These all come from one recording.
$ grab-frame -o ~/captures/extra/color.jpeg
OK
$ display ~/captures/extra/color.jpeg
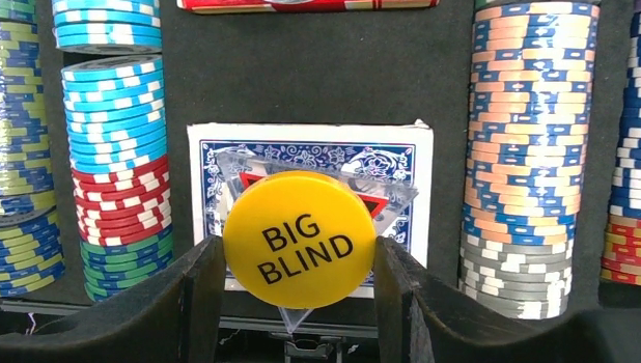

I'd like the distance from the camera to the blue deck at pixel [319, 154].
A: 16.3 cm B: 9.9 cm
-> A: 16.3 cm
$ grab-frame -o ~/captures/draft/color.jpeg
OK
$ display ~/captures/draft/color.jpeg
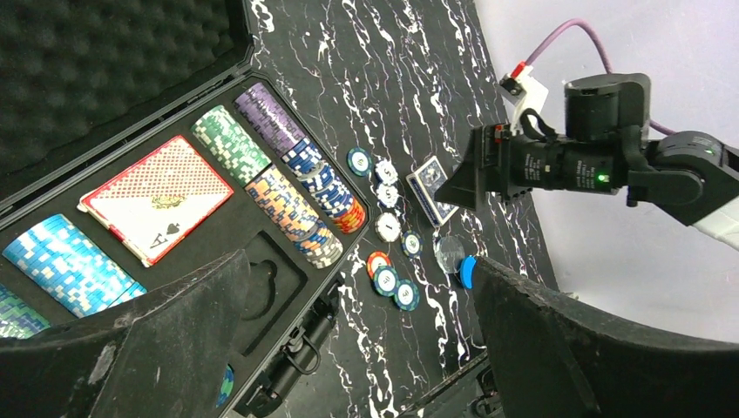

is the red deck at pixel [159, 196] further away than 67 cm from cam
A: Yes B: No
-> B: No
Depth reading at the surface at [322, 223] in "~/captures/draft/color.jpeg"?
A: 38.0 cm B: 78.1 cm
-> A: 38.0 cm
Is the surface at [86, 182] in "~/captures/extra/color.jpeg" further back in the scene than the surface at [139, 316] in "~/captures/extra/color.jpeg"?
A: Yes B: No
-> A: Yes
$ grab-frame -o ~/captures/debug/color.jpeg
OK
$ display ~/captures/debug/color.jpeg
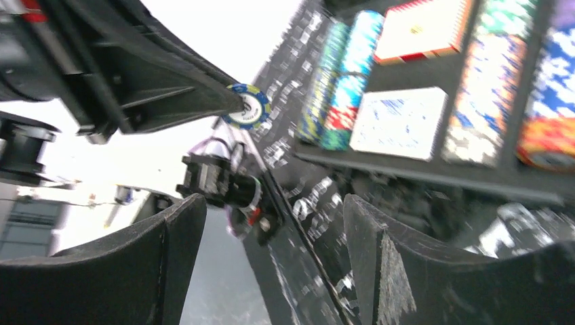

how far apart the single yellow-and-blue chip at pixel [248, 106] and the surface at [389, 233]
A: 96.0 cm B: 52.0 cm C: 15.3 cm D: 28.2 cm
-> C: 15.3 cm
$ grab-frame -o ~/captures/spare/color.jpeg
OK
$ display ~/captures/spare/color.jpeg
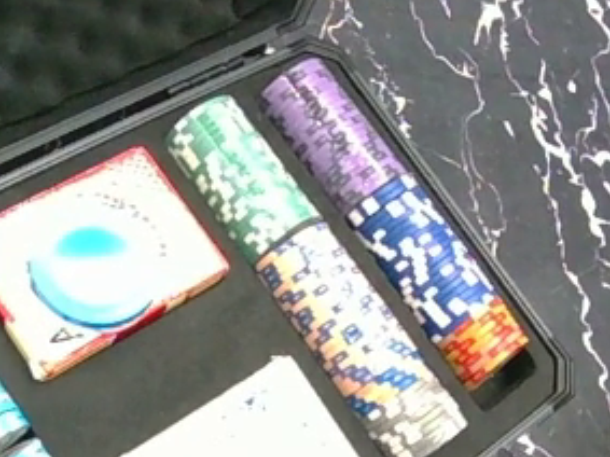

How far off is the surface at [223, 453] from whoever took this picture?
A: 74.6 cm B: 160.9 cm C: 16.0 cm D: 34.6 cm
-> D: 34.6 cm
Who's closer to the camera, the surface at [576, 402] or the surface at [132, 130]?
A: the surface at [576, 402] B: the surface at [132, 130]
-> B: the surface at [132, 130]
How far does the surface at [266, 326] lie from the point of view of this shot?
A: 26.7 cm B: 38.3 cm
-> B: 38.3 cm
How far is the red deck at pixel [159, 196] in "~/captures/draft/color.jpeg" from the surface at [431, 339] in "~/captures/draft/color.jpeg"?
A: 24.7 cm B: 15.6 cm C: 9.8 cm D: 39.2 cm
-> D: 39.2 cm
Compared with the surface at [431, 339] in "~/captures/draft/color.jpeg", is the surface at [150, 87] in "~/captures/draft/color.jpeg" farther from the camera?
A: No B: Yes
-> A: No
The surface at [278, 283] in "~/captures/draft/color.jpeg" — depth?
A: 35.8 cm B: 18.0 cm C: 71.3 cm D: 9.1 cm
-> A: 35.8 cm
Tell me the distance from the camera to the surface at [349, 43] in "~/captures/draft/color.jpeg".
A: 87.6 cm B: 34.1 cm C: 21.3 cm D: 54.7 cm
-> D: 54.7 cm
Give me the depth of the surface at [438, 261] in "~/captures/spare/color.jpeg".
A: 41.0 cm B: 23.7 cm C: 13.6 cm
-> A: 41.0 cm
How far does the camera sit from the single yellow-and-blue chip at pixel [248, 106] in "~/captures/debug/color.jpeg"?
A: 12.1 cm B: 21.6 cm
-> B: 21.6 cm
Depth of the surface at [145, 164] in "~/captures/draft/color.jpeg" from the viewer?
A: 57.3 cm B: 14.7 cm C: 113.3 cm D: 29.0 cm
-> D: 29.0 cm
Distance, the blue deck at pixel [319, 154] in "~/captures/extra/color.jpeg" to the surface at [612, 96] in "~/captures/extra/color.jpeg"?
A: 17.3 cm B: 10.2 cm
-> B: 10.2 cm
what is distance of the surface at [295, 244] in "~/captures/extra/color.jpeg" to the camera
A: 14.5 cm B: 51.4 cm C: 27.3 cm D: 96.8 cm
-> A: 14.5 cm
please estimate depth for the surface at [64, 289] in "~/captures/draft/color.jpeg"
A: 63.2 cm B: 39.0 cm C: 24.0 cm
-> C: 24.0 cm
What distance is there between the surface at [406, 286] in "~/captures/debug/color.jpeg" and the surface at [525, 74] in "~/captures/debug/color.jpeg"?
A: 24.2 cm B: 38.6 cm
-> A: 24.2 cm
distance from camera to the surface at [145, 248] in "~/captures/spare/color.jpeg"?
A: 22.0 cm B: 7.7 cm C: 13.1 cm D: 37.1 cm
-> D: 37.1 cm
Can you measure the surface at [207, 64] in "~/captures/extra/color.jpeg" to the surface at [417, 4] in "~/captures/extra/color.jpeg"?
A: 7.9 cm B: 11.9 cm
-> A: 7.9 cm
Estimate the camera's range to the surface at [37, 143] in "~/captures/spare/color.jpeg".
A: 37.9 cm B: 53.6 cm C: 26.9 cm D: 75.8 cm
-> A: 37.9 cm
